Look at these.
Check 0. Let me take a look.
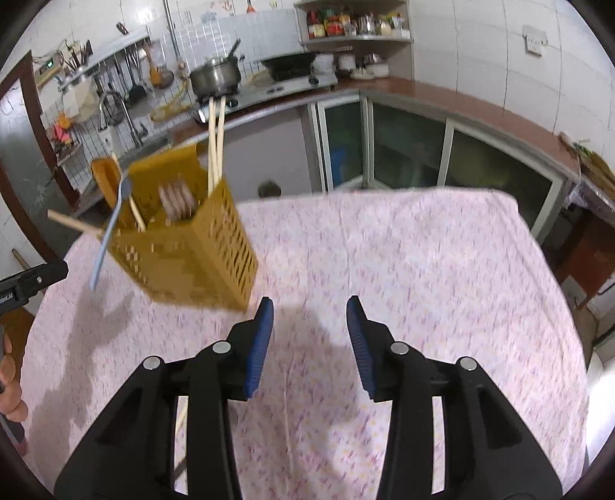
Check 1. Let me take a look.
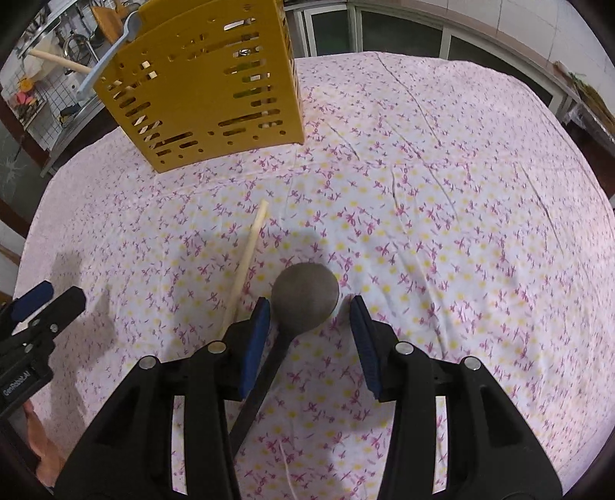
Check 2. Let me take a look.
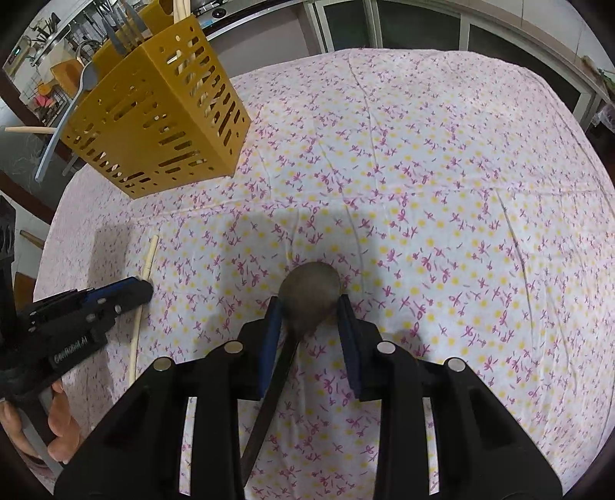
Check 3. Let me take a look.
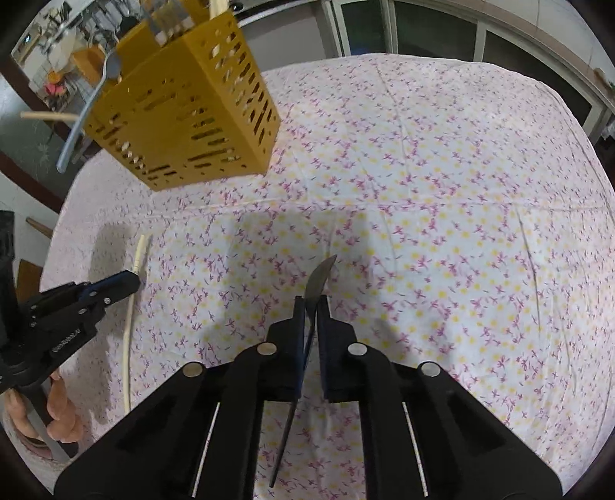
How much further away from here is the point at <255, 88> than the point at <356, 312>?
1.2 inches.

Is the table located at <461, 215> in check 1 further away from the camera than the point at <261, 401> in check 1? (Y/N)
Y.

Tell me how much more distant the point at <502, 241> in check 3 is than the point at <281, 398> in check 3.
2.0 inches.

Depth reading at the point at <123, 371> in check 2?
5.4 inches.

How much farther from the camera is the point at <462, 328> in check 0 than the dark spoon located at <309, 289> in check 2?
2.9 inches.

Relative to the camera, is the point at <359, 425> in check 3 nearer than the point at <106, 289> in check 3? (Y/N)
Y.

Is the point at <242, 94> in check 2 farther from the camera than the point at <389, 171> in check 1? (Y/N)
Y.

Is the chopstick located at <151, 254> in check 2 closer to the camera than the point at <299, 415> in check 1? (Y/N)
N.

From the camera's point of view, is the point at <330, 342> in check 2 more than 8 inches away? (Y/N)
N.

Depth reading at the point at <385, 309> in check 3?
4.9 inches.

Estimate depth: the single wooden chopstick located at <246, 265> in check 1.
5.5 inches.

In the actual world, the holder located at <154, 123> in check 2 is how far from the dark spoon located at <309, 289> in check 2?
6.0 inches.

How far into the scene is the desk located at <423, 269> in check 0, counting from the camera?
9.7 inches.

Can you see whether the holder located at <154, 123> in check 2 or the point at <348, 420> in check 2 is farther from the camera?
The holder located at <154, 123> in check 2.

